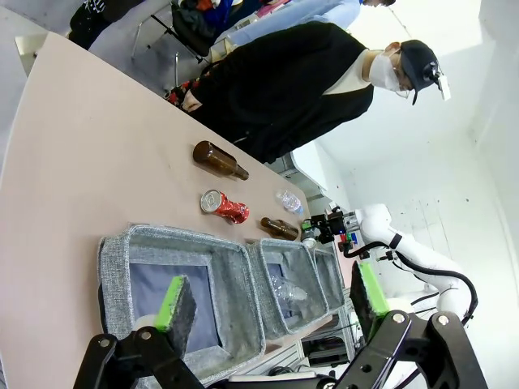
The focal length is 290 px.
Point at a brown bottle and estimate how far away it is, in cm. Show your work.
Location: (208, 154)
Endpoints: (216, 172), (226, 152)
Span in the image = √((226 − 216)² + (172 − 152)²) = 22 px
Actual span ≈ 5.2 cm
Distance = focal length × actual span ÷ span in the image = 290 × 5.2 ÷ 22 = 68.5 cm
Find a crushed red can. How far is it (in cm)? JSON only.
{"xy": [215, 203], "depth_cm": 60.8}
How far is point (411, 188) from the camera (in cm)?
324.5
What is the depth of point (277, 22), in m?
1.248
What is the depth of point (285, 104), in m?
0.912
